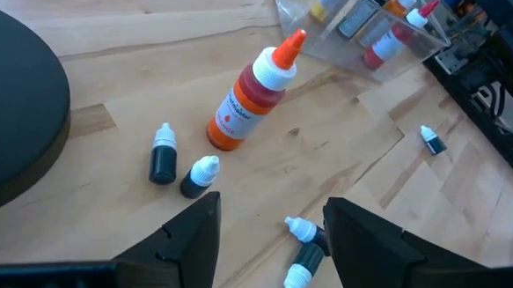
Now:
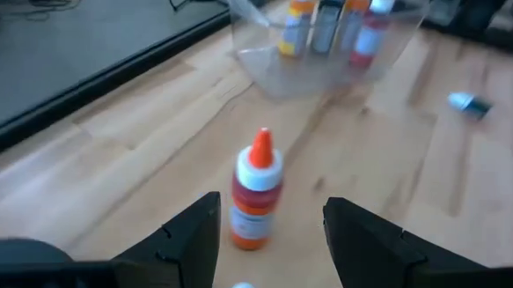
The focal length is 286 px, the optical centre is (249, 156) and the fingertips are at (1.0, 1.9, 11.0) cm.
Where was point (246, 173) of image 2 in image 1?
[265, 65]
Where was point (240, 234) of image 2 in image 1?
[221, 128]
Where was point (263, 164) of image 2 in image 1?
[284, 64]
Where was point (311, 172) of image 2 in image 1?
[293, 120]
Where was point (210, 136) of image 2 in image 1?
[222, 44]
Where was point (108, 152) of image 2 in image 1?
[122, 3]
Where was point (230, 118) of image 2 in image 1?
[245, 40]
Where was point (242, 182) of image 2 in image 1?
[255, 73]
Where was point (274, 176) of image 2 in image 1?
[287, 80]
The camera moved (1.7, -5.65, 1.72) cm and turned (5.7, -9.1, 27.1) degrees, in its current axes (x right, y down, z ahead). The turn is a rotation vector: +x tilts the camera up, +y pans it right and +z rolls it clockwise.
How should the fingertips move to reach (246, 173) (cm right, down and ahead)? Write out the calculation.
Match in image 1: (265, 65)
Lens distortion: small
Corrected for the turn = (265, 65) rotated by (-5.7, 9.1, -27.1) degrees = (272, 86)
Disparity in y = 86 - 173 = -87 px
Pixels from centre = 86 - 156 = -70 px
Depth = (focal length × move down - pixels from centre × move ahead) / disparity = (286 × (-5.65) - (-70) × 1.72) / (-87) = (-1615.9 - (-120.4)) / (-87) = -1495.5 / (-87) = 17.2 cm
Right of the camera = (x - centre x) × depth / focal length = (246 - 249) × 17.2 / 286 = -0.2 cm
Down from the camera = (y - centre y) × depth / focal length = (173 - 156) × 17.2 / 286 = 1.0 cm
From the fingertips = (right, down, depth) - fingertips = (-0.2, 1.0, 17.2) - (1.0, 1.9, 11.0) = (-1.2, -0.9, 6.2) cm
Would the fingertips close on that exact spot? no
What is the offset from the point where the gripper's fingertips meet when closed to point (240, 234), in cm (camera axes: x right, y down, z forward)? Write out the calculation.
Match in image 1: (221, 128)
Lens distortion: small
Corrected for the turn = (221, 128) rotated by (-5.7, 9.1, -27.1) degrees = (262, 161)
Disparity in y = 161 - 234 = -73 px
Pixels from centre = 161 - 156 = 5 px
Depth = (focal length × move down - pixels from centre × move ahead) / disparity = (286 × (-5.65) - 5 × 1.72) / (-73) = (-1615.9 - 8.6) / (-73) = -1624.5 / (-73) = 22.3 cm
Right of the camera = (x - centre x) × depth / focal length = (240 - 249) × 22.3 / 286 = -0.7 cm
Down from the camera = (y - centre y) × depth / focal length = (234 - 156) × 22.3 / 286 = 6.1 cm
From the fingertips = (right, down, depth) - fingertips = (-0.7, 6.1, 22.3) - (1.0, 1.9, 11.0) = (-1.7, 4.2, 11.3) cm
Would the fingertips close on that exact spot? no
